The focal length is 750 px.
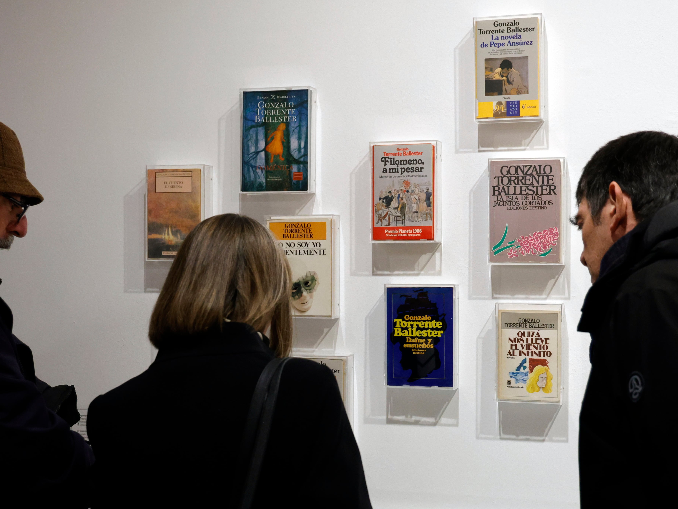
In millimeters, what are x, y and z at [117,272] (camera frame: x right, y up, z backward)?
(-777, -64, -2597)

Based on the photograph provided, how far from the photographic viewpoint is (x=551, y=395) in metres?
2.28

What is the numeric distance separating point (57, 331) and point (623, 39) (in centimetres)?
209

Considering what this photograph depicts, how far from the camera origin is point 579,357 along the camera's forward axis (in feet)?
7.60

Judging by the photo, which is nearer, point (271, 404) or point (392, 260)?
point (271, 404)

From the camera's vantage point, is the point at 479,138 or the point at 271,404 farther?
the point at 479,138

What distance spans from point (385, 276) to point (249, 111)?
703 mm

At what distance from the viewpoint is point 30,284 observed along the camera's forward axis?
265 cm

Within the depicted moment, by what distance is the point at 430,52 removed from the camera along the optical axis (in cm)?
243

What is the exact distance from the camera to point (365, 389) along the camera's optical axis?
2.44 meters

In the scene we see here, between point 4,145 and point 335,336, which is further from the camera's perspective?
point 335,336

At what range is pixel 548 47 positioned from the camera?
2.36 meters

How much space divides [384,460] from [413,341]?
1.32 feet

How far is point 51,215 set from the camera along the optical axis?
8.63 ft

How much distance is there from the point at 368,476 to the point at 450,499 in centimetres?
26

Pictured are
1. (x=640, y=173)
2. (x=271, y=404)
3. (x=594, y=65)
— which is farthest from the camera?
(x=594, y=65)

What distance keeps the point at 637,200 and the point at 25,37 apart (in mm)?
2185

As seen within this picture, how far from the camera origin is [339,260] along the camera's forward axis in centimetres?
245

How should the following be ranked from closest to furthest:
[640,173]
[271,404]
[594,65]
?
[271,404] < [640,173] < [594,65]

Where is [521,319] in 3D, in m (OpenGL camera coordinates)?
(0.55, -0.20, -2.30)

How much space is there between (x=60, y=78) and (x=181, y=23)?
49 cm

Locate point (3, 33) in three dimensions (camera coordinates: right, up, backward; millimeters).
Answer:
(-1222, 804, -2682)

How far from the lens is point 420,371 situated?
2.36 m
